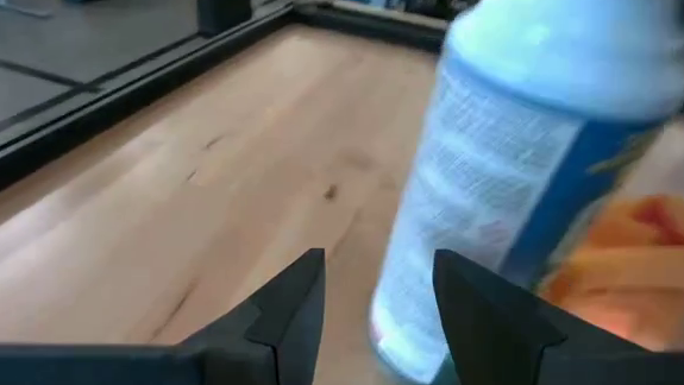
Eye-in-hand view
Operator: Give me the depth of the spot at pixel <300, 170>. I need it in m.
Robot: 0.320 m.
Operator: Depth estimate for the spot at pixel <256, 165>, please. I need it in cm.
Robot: 31.8 cm.
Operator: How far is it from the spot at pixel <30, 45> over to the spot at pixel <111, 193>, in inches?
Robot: 114.4 in.
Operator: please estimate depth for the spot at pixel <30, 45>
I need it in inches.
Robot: 94.0 in.
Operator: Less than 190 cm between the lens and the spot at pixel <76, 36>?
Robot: No.
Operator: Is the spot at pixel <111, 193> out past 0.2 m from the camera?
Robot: Yes.
